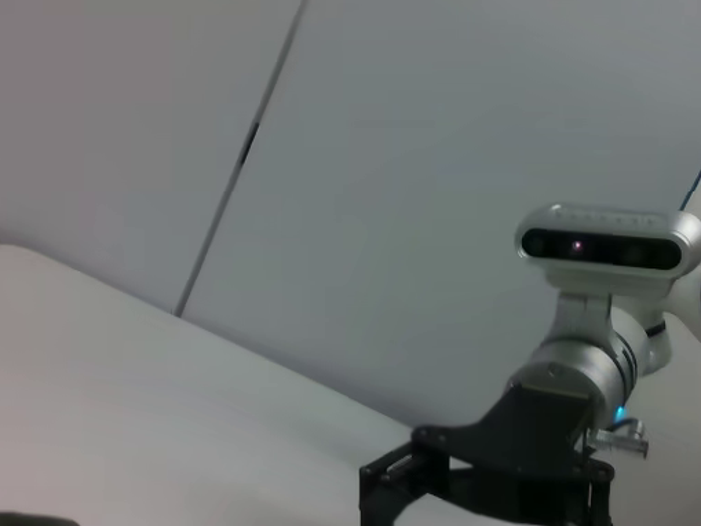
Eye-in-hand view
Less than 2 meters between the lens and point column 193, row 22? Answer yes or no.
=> Yes.
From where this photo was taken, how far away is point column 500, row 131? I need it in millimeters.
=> About 771 millimeters.
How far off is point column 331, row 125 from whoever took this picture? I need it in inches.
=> About 31.1 inches.
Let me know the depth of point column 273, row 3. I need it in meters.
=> About 0.781 meters.
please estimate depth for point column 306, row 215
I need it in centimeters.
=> About 80.5 centimeters.
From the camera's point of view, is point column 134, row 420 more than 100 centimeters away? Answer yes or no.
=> No.
